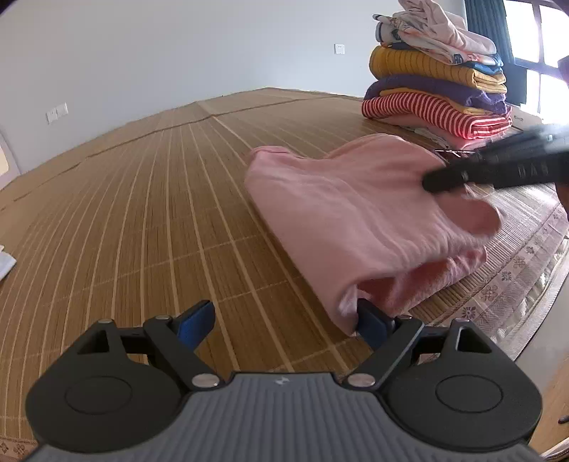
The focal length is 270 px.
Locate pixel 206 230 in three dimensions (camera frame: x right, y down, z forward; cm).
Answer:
(-6.6, -0.8, 22.3)

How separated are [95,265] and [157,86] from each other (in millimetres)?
1688

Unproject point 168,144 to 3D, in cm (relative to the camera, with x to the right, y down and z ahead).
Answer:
(-25.0, -20.6, 51.4)

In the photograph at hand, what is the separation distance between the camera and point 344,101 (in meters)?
0.730

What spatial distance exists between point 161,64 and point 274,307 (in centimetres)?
181.8

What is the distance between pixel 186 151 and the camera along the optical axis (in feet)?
1.414

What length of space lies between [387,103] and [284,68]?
1487mm

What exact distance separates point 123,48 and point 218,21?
2.121 ft

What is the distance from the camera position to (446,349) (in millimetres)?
66

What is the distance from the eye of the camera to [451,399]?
0.045 meters

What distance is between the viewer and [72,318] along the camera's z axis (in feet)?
0.495

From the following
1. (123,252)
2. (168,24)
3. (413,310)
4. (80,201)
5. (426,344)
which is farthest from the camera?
(168,24)

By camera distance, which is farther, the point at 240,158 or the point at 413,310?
the point at 240,158

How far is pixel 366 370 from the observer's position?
0.062 m

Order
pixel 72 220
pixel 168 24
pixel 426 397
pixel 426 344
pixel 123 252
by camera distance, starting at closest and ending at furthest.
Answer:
pixel 426 397
pixel 426 344
pixel 123 252
pixel 72 220
pixel 168 24

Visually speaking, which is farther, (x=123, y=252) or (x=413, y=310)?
(x=123, y=252)

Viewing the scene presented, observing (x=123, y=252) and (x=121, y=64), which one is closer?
(x=123, y=252)

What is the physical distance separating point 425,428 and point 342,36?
218.1 cm

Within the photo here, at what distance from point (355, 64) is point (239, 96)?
110.2 cm

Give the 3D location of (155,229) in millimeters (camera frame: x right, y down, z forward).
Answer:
(-124, -10, 236)

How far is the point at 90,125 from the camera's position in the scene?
1337mm

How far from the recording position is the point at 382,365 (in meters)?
0.063

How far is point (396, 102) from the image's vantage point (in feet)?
1.293
